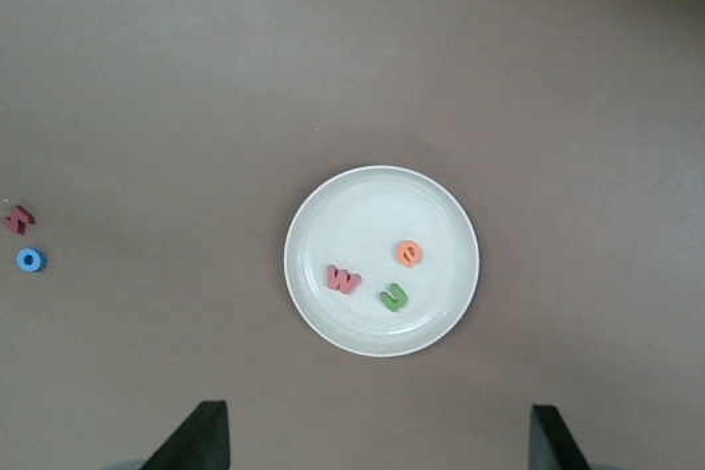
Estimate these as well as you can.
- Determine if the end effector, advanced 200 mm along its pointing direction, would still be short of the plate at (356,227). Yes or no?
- yes
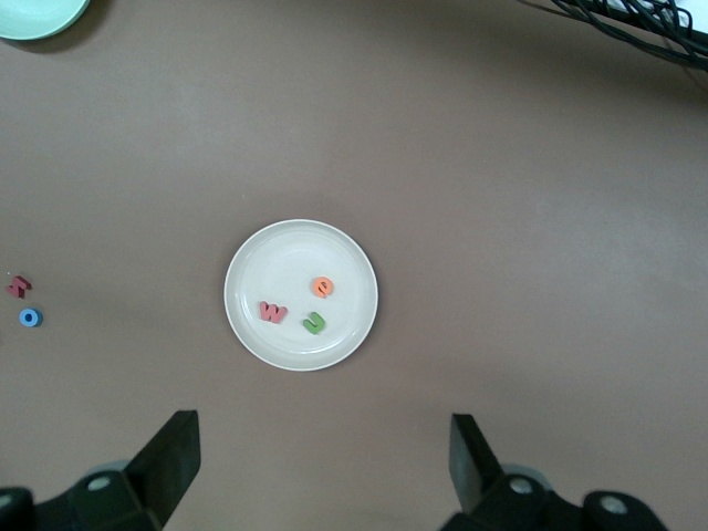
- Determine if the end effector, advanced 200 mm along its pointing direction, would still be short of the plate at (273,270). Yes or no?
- yes
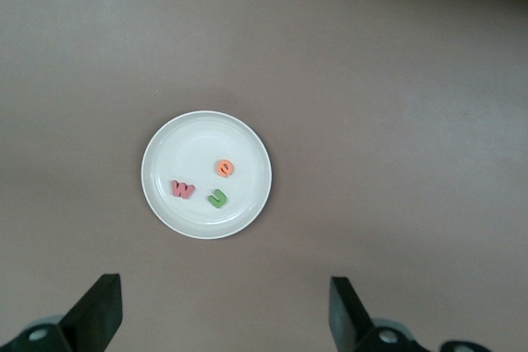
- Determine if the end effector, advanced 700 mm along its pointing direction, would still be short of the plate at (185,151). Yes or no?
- no
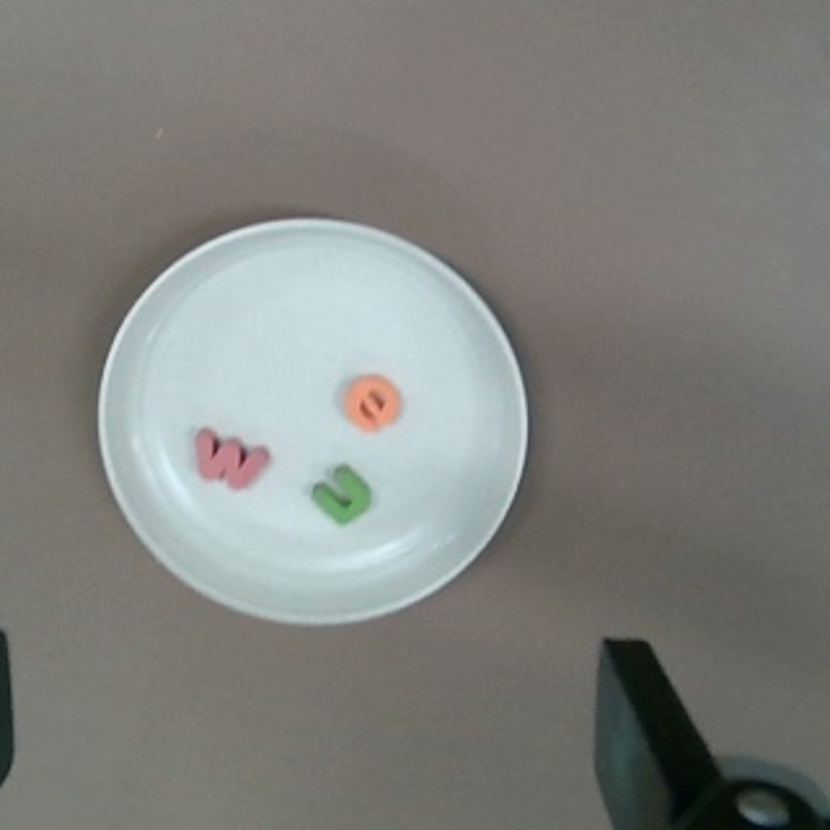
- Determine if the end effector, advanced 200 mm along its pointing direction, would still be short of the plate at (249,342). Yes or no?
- yes
